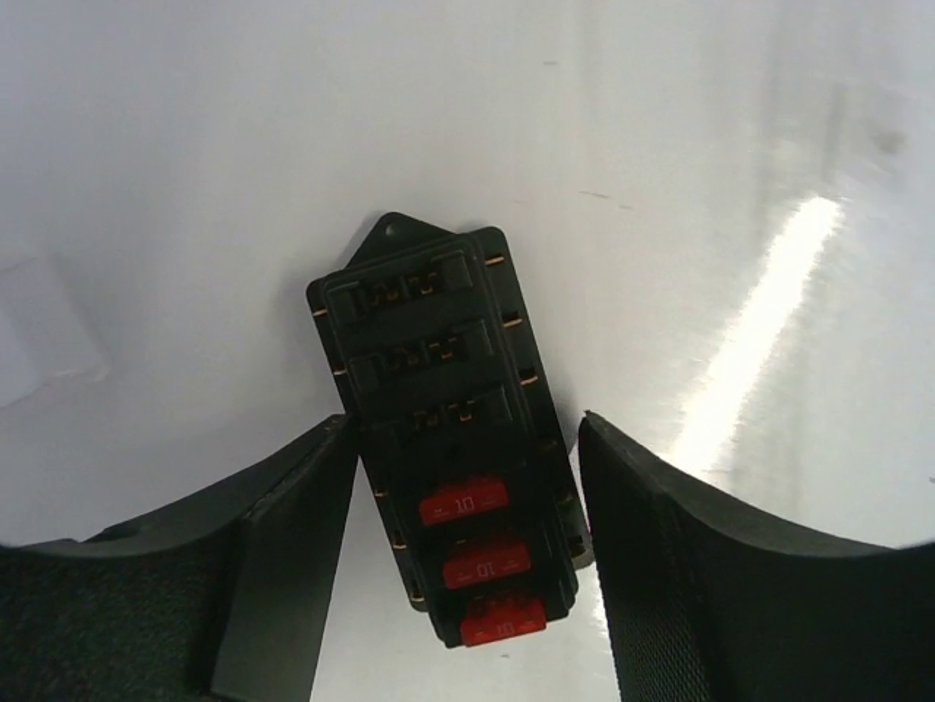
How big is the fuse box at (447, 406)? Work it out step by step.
Physical size ≈ 10.8 cm
Endpoints: (389, 214), (518, 635)
Apparent size = √((518 − 389)² + (635 − 214)²) = 440 px
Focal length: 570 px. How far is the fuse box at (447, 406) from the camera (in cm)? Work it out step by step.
Distance = focal length × physical size ÷ apparent size = 570 × 10.8 ÷ 440 = 14.0 cm
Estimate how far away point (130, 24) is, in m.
0.141
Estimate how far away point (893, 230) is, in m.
0.148
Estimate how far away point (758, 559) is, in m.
0.058
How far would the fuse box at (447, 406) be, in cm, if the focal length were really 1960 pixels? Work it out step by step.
Distance = focal length × physical size ÷ apparent size = 1960 × 10.8 ÷ 440 = 48.1 cm
